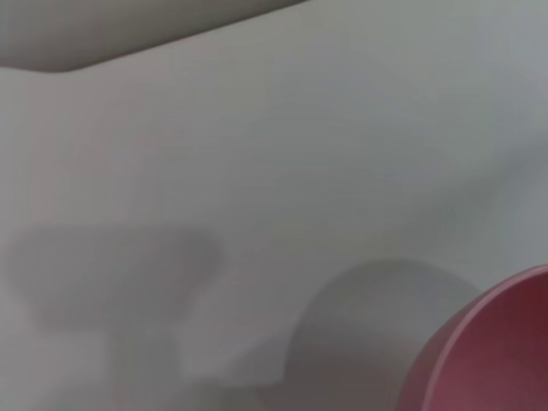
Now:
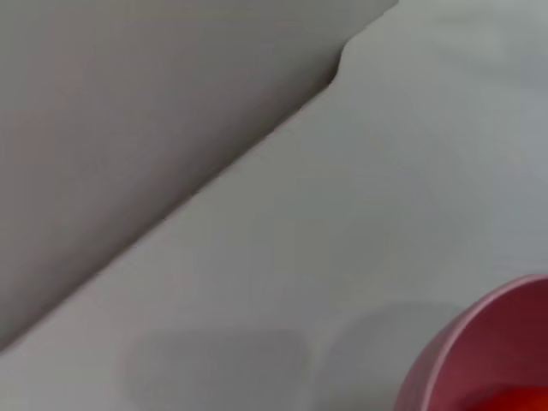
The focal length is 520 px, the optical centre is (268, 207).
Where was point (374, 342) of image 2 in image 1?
[415, 185]
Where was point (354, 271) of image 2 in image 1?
[411, 125]
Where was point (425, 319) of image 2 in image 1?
[463, 182]
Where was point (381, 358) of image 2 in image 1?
[418, 198]
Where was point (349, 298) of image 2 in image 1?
[402, 145]
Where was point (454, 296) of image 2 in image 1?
[493, 172]
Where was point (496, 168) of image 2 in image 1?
out of view
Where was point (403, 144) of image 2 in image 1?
[481, 38]
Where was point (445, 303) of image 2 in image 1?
[484, 175]
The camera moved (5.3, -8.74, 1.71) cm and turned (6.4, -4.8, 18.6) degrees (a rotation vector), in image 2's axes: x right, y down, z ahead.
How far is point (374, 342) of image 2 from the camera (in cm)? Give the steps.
Same point in image 1: (415, 185)
Lens distortion: small
Without the rotation = (415, 185) rotated by (-6.4, 4.8, -18.6) degrees = (456, 188)
Parallax in y = 188 - 342 = -154 px
Pixels from centre = 188 - 207 = -19 px
Depth = (focal length × move down - pixels from centre × move ahead) / parallax = (520 × (-8.74) - (-19) × 1.71) / (-154) = (-4544.8 - (-32.49)) / (-154) = -4512.31 / (-154) = 29.3 cm
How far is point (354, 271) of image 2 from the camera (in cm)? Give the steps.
Same point in image 1: (411, 125)
Lens distortion: small
Without the rotation = (411, 125) rotated by (-6.4, 4.8, -18.6) degrees = (431, 133)
Parallax in y = 133 - 271 = -138 px
Pixels from centre = 133 - 207 = -74 px
Depth = (focal length × move down - pixels from centre × move ahead) / parallax = (520 × (-8.74) - (-74) × 1.71) / (-138) = (-4544.8 - (-126.54)) / (-138) = -4418.26 / (-138) = 32.0 cm
